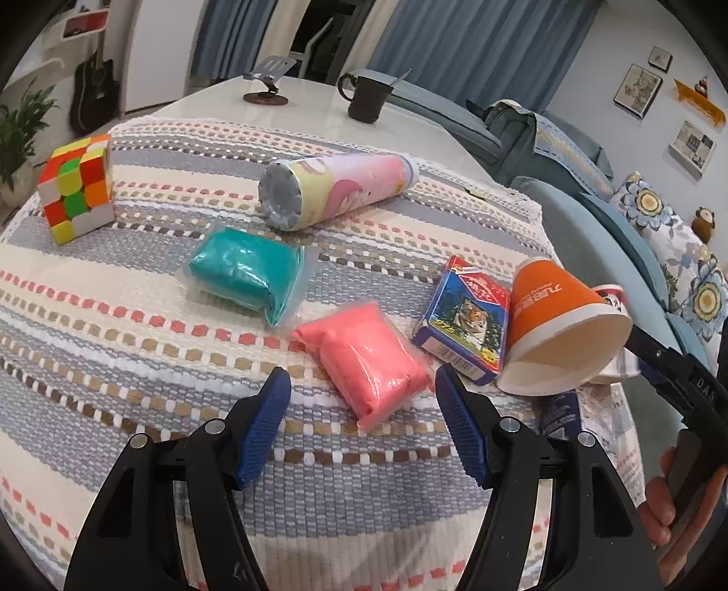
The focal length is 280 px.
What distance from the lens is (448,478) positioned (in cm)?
12.0

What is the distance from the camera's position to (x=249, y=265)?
128mm

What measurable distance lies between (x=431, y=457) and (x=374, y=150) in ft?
1.233

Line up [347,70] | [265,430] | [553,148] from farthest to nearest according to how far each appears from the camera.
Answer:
[347,70] → [553,148] → [265,430]

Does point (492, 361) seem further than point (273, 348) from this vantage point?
Yes

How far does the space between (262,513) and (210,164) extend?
27.3 cm

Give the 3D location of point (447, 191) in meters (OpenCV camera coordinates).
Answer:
(0.112, -0.148, 0.348)

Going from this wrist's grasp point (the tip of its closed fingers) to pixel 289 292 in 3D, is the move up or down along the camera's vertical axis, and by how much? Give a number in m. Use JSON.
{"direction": "up", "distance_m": 0.039}

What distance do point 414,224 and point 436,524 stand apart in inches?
9.51

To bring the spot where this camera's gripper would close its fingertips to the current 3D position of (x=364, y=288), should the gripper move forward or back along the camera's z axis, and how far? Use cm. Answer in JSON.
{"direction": "forward", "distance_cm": 5.3}

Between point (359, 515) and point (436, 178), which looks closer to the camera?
point (359, 515)

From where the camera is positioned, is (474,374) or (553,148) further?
(553,148)

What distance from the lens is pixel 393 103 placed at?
0.884 m

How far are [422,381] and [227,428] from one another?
8.9cm

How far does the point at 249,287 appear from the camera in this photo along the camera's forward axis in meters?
0.126

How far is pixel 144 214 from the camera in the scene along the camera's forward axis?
0.502 feet

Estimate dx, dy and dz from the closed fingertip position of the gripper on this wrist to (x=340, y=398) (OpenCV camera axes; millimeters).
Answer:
(-11, 13, 0)

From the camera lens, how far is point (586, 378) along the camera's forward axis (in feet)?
0.448

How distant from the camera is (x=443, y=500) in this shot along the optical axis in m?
0.111

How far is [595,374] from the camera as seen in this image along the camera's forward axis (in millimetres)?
132

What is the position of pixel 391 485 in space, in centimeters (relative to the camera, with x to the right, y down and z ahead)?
(1.3, 8.7, 11.0)

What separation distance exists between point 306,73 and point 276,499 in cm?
346.5

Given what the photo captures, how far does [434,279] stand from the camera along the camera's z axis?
0.217 m

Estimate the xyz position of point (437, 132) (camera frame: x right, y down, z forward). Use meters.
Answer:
(0.224, -0.512, 0.719)

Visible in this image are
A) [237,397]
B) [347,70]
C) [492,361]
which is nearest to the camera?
[237,397]

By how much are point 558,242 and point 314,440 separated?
99.1 cm

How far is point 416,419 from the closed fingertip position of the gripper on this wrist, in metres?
0.040
